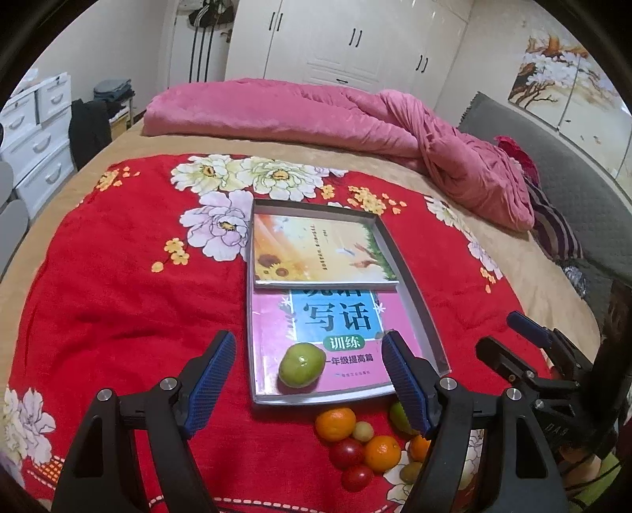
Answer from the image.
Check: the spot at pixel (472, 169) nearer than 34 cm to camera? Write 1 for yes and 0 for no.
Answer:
0
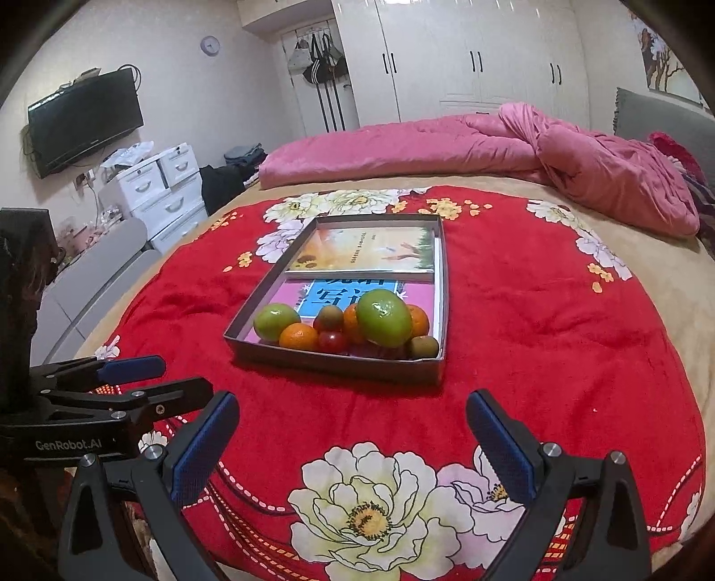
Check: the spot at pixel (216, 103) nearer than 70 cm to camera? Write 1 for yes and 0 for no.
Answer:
0
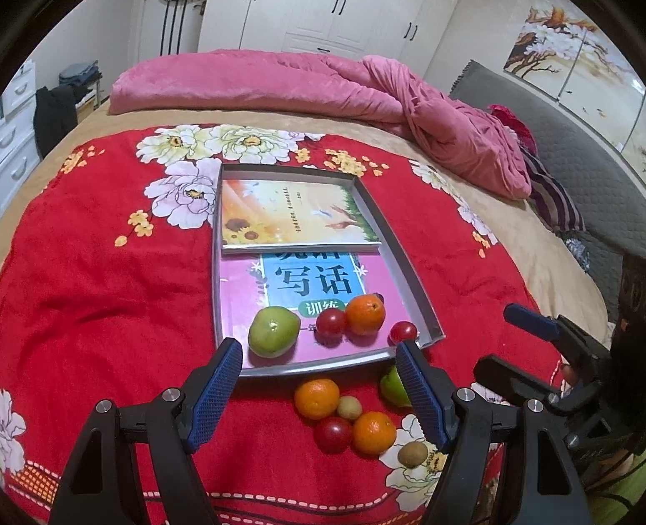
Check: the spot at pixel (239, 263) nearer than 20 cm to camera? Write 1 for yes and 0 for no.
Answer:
0
